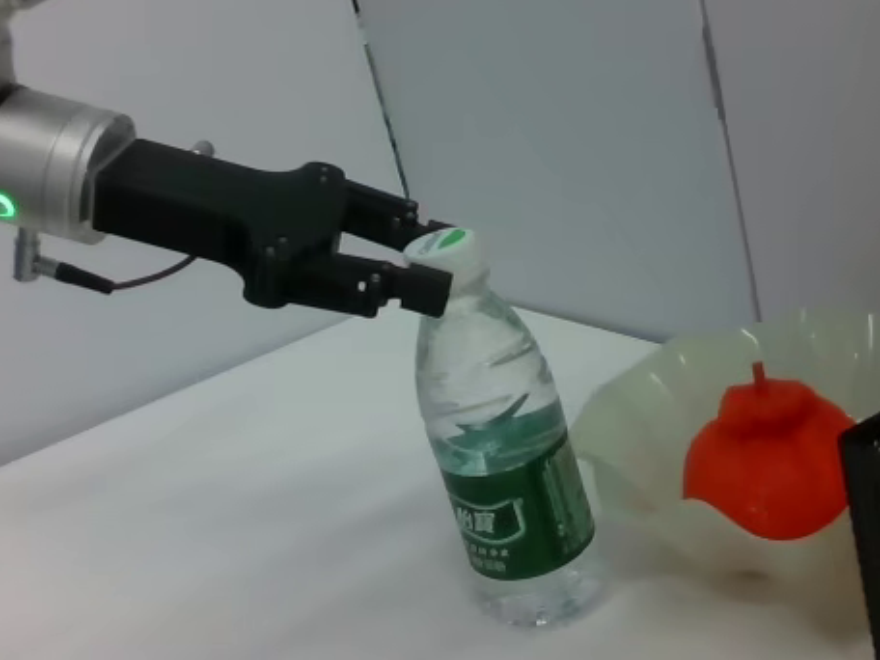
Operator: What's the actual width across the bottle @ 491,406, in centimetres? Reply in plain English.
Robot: roughly 5.8 cm
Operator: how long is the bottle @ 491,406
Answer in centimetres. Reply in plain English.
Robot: Roughly 18.2 cm at its longest.
